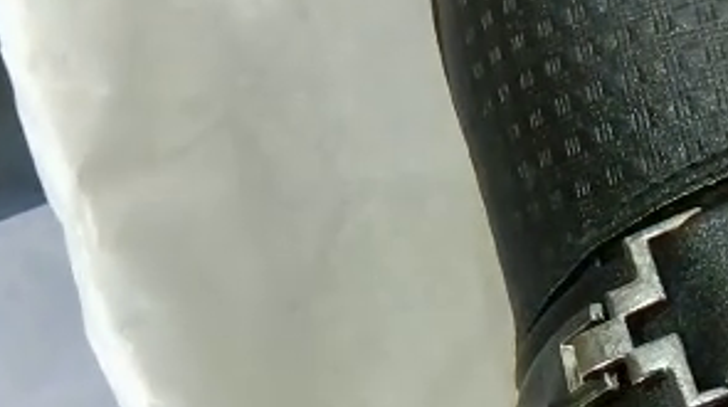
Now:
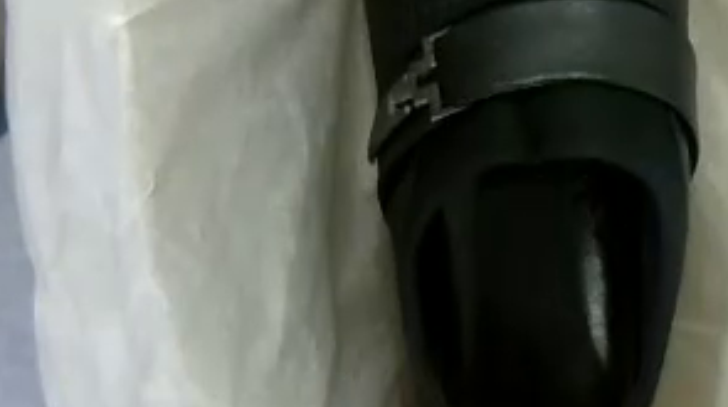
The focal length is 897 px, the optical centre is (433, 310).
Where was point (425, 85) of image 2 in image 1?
moved
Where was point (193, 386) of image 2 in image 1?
out of view
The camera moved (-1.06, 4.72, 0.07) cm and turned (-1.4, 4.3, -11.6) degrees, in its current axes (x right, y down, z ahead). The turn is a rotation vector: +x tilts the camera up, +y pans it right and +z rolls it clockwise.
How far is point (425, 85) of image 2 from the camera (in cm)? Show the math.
Same point in image 1: it moved, so can't triangulate
Depth ≈ 19.8 cm
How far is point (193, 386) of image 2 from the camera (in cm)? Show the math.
Same point in image 1: out of view, so can't triangulate
Depth ≈ 19.4 cm
